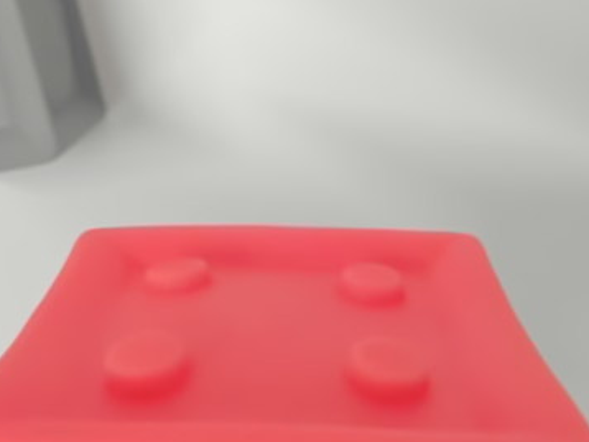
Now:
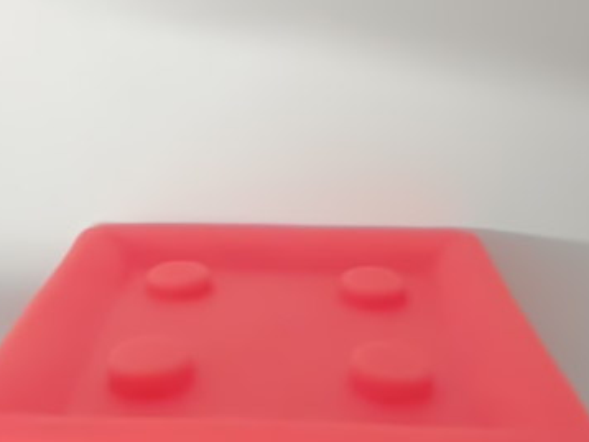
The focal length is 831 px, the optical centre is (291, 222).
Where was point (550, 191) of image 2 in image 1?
out of view
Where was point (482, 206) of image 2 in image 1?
out of view
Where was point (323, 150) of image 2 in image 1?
out of view
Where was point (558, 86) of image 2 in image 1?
out of view
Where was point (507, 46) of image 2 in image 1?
out of view
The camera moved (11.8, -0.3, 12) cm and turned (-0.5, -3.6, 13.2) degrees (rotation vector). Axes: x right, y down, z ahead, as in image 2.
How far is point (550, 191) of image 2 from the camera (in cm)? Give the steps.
In image 1: out of view, so can't triangulate
Depth by eye ≈ 11.2 cm
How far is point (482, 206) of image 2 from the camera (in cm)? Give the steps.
In image 1: out of view, so can't triangulate
Depth by eye ≈ 11.3 cm
